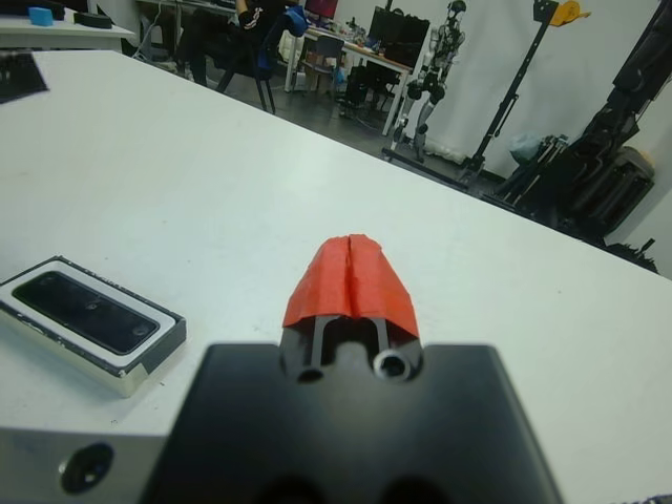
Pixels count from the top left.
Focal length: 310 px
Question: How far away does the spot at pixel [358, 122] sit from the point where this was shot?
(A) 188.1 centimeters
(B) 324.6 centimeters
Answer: (B)

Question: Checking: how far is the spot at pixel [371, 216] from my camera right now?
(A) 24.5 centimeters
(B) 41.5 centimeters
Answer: (B)

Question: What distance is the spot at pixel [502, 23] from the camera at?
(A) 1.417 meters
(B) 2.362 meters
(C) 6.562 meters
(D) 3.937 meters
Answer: (B)

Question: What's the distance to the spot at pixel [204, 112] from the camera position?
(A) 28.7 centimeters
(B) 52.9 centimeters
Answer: (B)

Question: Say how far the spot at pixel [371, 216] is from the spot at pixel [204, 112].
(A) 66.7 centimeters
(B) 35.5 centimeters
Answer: (B)

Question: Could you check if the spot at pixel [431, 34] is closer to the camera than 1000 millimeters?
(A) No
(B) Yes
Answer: (A)

